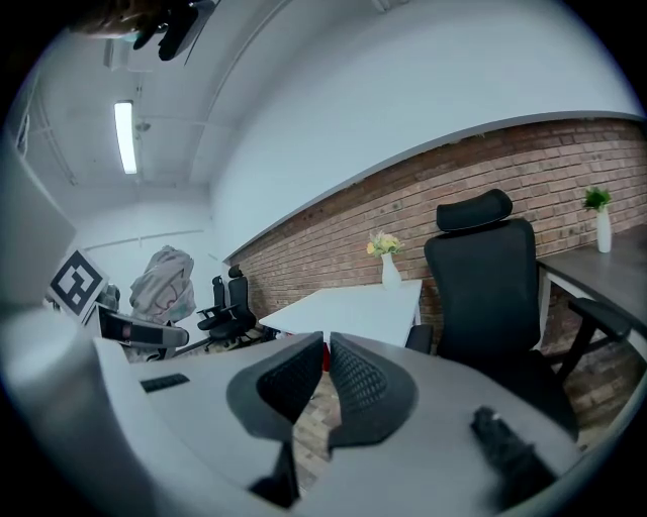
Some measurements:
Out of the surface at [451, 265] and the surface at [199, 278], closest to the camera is the surface at [451, 265].
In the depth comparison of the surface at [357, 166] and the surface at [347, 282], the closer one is the surface at [357, 166].
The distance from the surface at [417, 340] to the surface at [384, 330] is 10.6 centimeters.
